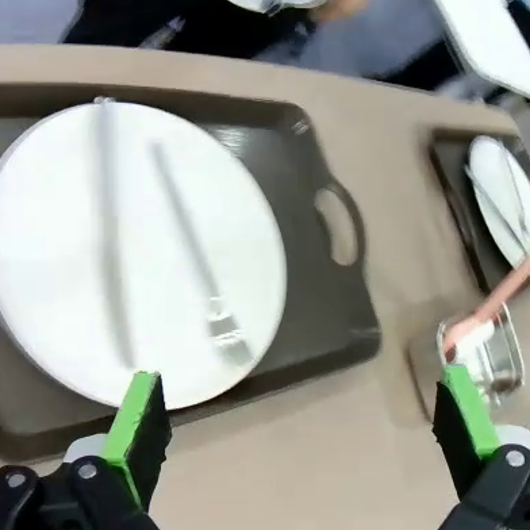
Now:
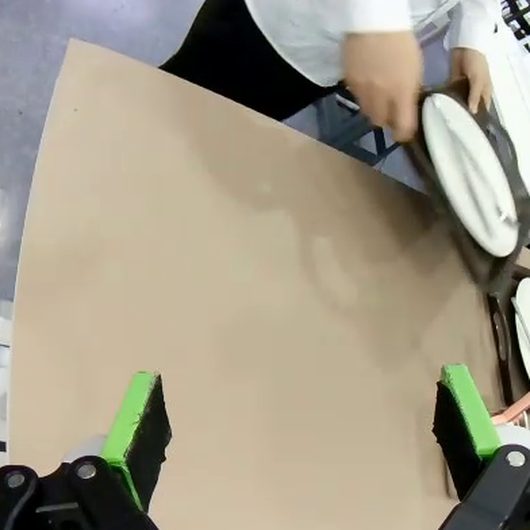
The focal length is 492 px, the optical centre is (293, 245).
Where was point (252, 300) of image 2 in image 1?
[118, 276]
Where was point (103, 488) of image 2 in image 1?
on the gripper
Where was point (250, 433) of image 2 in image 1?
hidden
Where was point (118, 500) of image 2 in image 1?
on the gripper
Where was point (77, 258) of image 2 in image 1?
out of view
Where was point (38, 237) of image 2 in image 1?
out of view
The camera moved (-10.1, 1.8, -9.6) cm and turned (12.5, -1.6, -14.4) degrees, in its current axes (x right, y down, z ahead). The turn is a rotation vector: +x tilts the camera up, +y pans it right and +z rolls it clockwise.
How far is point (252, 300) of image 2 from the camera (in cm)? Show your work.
In image 1: (118, 276)
Lens distortion: too large to triangulate
Estimated depth ≈ 46.4 cm
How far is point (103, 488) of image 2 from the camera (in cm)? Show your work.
In image 1: it moves with the camera, so can't triangulate
Estimated depth ≈ 8.6 cm
